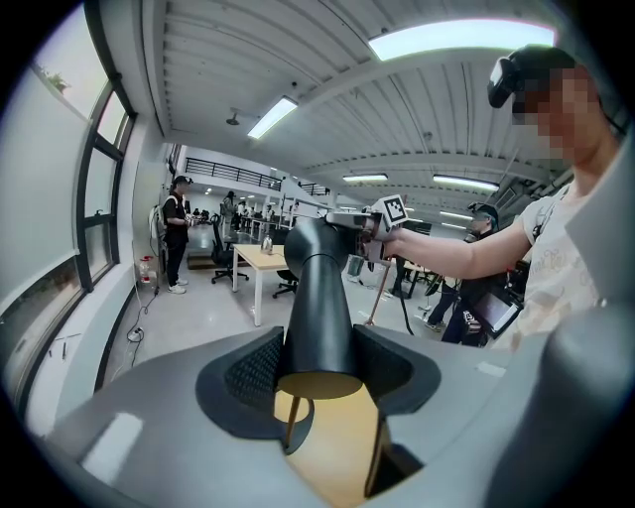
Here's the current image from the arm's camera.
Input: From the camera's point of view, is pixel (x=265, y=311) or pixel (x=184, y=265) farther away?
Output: Pixel (x=184, y=265).
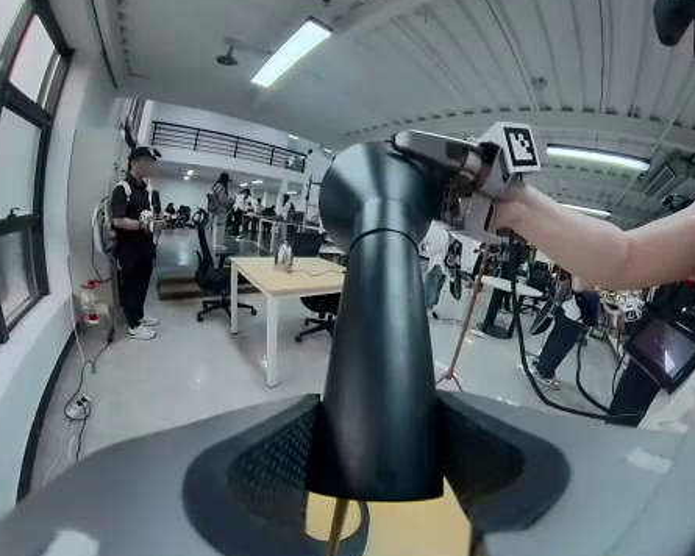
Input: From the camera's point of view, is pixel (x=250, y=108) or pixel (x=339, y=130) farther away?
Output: Pixel (x=339, y=130).
